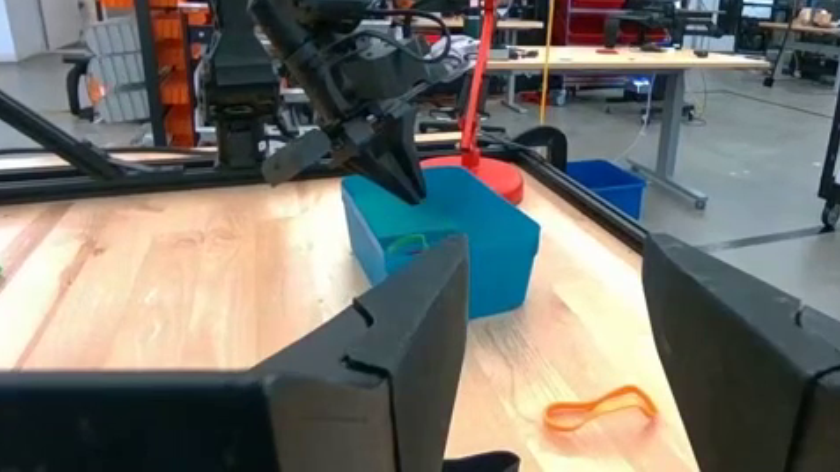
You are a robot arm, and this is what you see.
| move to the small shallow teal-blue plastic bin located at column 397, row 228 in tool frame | left by 100 millimeters, down by 175 millimeters, forward by 345 millimeters |
